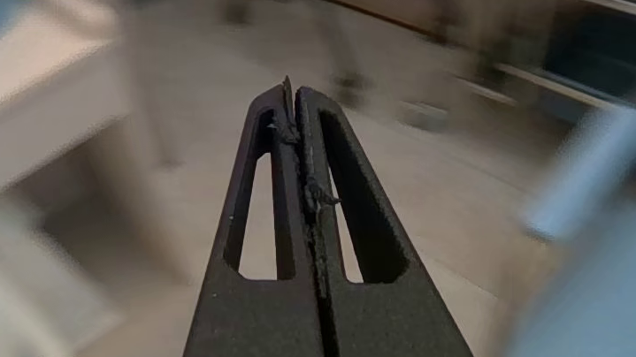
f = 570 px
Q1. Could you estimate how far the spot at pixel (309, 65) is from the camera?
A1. Around 7 ft.

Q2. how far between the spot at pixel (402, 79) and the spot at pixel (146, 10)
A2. Around 4 ft.

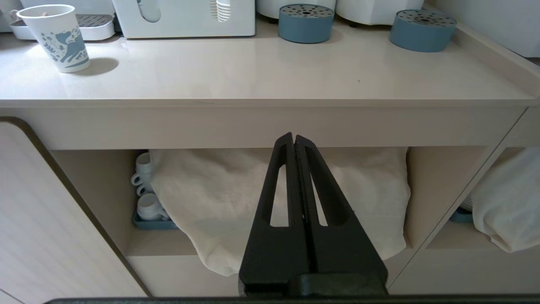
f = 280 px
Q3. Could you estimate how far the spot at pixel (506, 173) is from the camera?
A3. Around 2 ft.

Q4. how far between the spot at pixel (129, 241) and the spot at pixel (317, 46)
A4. Around 2 ft.

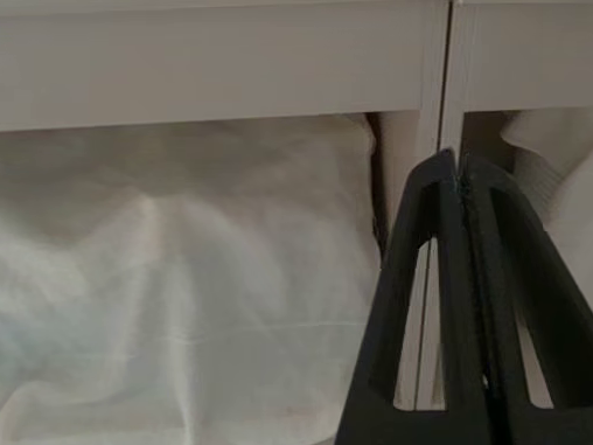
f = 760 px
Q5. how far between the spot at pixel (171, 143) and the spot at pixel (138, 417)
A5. Around 1 ft.

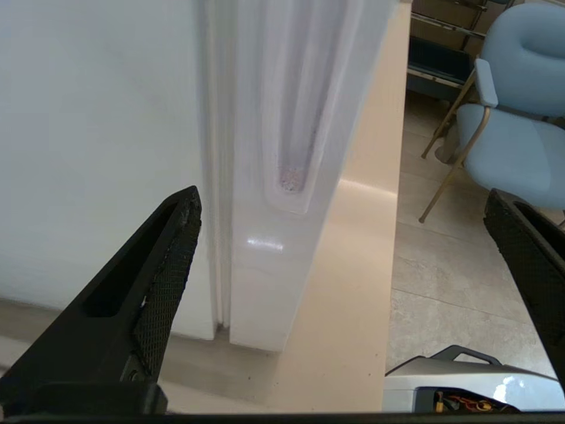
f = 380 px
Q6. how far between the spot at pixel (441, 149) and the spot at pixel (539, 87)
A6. Around 2 ft.

